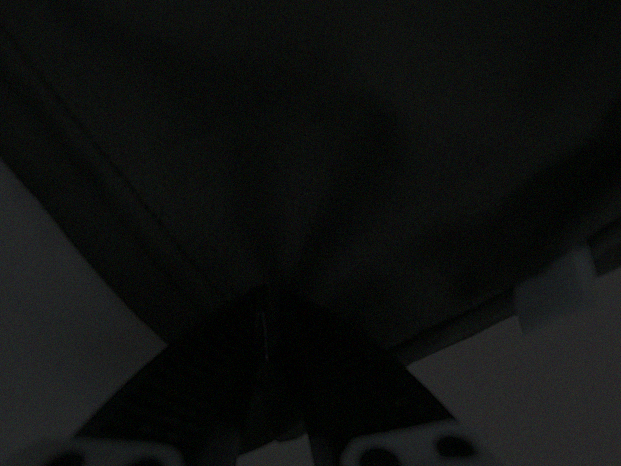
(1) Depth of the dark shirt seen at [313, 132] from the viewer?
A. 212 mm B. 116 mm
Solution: B. 116 mm
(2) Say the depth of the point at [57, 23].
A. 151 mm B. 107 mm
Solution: B. 107 mm
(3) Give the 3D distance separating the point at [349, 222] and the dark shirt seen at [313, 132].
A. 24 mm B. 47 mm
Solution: A. 24 mm
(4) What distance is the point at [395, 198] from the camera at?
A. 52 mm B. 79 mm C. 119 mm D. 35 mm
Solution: C. 119 mm
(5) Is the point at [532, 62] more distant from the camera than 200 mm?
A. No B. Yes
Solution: A. No
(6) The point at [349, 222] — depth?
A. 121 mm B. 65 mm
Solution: A. 121 mm
